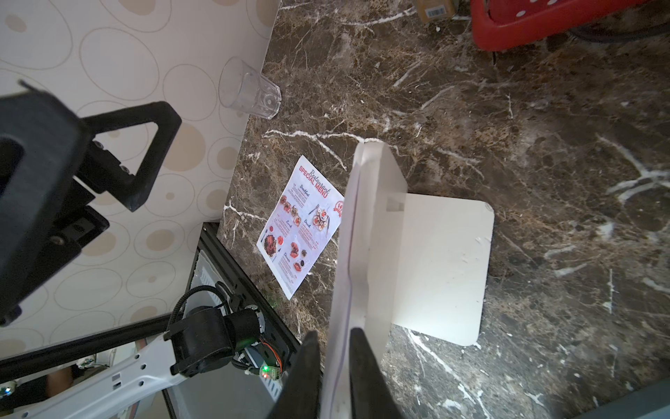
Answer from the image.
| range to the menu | 42 cm |
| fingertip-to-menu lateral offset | left by 6 cm |
